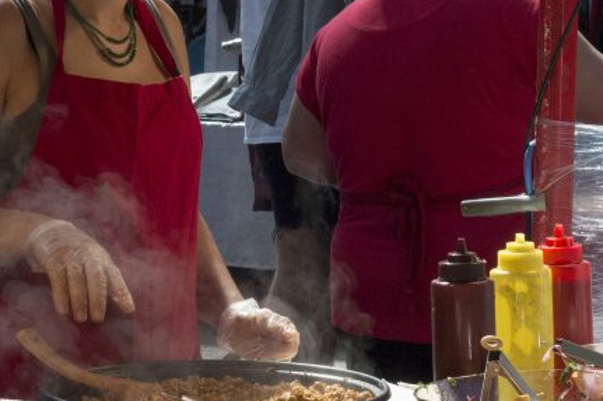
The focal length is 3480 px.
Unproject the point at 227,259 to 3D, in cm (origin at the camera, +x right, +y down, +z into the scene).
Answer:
(-25, 19, 1151)

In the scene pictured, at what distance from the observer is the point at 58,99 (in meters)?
4.78

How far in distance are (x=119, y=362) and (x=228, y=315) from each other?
0.17 meters

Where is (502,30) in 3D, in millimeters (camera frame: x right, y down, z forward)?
(359, -304, 6189)

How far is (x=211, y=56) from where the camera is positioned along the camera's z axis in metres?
14.4

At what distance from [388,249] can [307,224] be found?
3139 mm

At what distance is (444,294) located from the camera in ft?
14.2

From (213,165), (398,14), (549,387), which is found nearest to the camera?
(549,387)

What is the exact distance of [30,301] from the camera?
15.9ft

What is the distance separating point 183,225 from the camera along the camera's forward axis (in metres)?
5.10

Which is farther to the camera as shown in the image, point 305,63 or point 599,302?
point 305,63

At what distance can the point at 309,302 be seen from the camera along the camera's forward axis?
29.0 ft

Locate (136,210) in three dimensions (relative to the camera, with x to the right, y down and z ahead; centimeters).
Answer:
(-23, 1, 494)

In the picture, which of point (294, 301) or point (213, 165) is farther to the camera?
point (213, 165)

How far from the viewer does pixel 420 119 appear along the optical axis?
6.18 meters

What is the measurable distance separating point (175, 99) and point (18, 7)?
0.40 metres

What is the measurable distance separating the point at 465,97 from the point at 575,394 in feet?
6.74

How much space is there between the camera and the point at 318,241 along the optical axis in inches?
370

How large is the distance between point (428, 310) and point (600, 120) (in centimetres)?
46

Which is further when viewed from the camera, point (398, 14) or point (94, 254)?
point (398, 14)

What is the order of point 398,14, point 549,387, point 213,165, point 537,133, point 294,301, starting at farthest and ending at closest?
point 213,165, point 294,301, point 398,14, point 537,133, point 549,387

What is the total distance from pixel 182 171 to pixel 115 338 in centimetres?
29

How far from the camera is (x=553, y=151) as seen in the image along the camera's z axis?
5076mm
